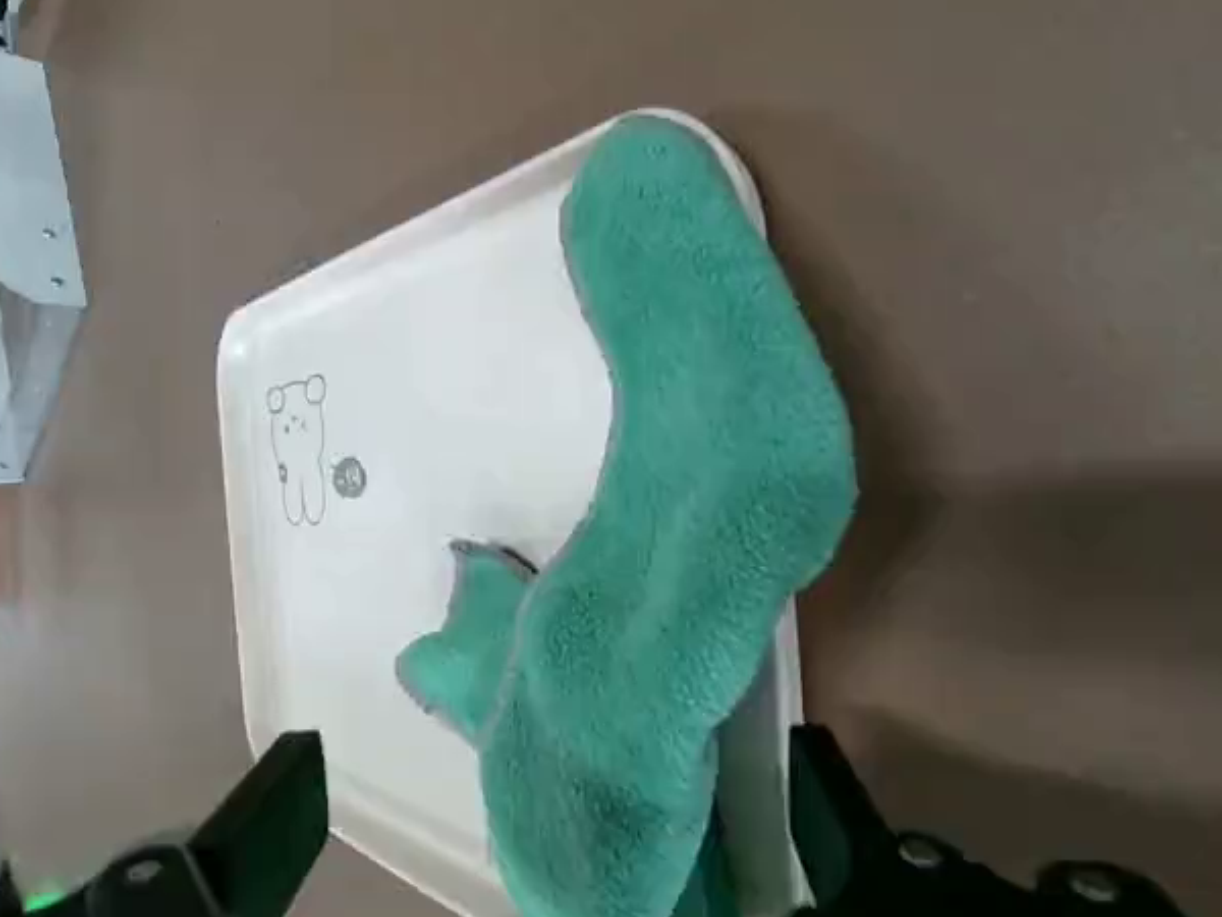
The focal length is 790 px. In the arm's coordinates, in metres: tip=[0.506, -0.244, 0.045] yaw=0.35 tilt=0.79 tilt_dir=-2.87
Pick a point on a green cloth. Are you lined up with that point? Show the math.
Green cloth: pixel (664, 532)
Going straight down, the gripper lands at: (595, 720)
Offset right in the picture ≈ 0.011 m
Offset up in the picture ≈ 0.039 m
Picture right, in the arm's axes = (cos(yaw), sin(yaw)) = (cos(0.35), sin(0.35)) = (0.939, 0.343)
Picture up, in the arm's axes = (-sin(yaw), cos(yaw)) = (-0.343, 0.939)
Move = offset right · picture right + offset up · picture up = 0.011 · (0.939, 0.343) + 0.039 · (-0.343, 0.939) = (-0.003, 0.040) m
Goal = tip + move = (0.506, -0.244) + (-0.003, 0.040) = (0.503, -0.204) m
Distance to move = √((-0.003)² + 0.040²) = 0.040 m
Lined up (within 0.02 m)? 0.040 ≥ 0.02, so no
